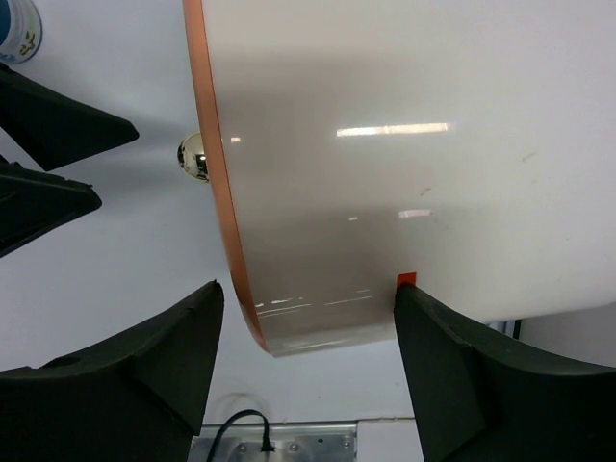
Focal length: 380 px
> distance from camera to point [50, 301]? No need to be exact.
0.39 metres.
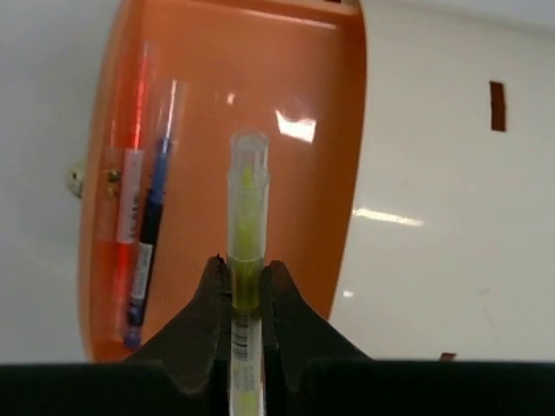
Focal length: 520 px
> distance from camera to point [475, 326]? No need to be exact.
0.22 metres.
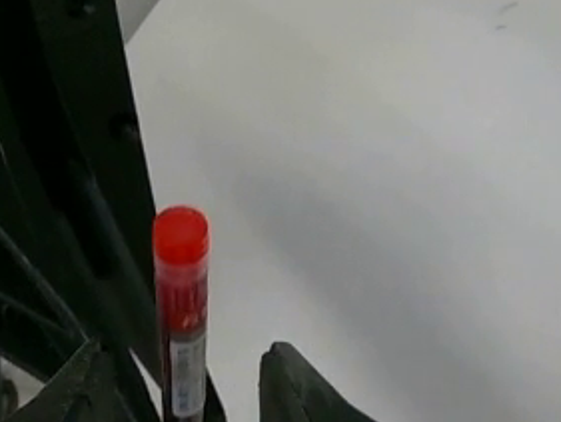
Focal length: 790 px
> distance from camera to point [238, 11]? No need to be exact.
0.77 metres.
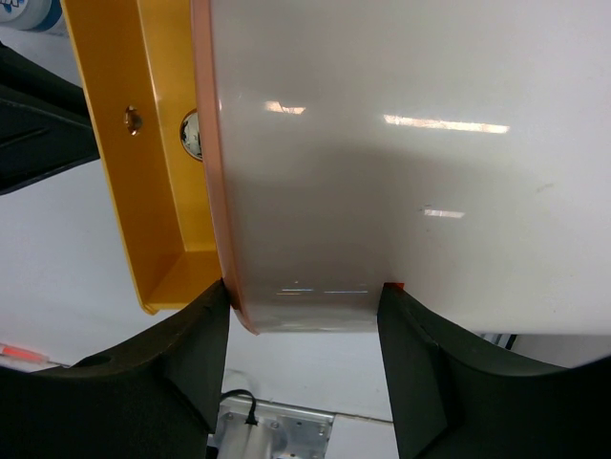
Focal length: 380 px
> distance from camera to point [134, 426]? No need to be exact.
0.06 metres.
